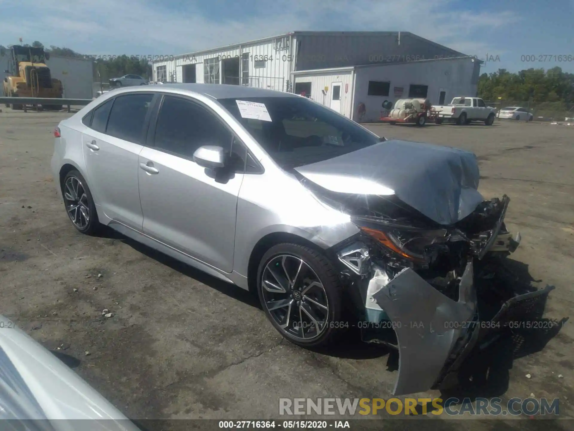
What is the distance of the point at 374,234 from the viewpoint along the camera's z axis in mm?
2756

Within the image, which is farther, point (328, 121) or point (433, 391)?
point (328, 121)

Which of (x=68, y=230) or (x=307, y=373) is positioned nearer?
(x=307, y=373)

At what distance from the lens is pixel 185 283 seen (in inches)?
160

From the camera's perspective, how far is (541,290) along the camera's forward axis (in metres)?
3.10

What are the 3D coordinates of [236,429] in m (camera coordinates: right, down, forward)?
(-0.28, 1.19, 2.47)

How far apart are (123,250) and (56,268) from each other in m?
0.69

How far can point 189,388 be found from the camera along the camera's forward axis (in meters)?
2.74

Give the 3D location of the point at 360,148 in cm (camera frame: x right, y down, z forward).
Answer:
(67, -60, 400)

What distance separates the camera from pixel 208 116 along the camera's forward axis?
3.68 m

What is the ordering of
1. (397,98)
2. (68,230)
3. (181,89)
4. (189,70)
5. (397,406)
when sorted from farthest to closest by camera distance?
1. (189,70)
2. (397,98)
3. (68,230)
4. (181,89)
5. (397,406)

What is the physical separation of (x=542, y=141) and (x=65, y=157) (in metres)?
18.7

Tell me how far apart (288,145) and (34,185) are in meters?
5.59

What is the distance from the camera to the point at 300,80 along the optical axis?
99.0 ft

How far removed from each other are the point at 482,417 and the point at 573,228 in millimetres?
4418

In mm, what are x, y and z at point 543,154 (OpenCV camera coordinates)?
(7776, -1845, 13492)

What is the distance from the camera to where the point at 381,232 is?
2.76 m

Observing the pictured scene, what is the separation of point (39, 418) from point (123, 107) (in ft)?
11.7

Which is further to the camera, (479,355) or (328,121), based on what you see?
(328,121)

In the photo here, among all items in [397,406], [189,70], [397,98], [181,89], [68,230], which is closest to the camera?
[397,406]

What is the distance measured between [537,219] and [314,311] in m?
4.70

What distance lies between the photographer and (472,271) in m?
2.77

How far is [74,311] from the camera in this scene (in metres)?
3.56
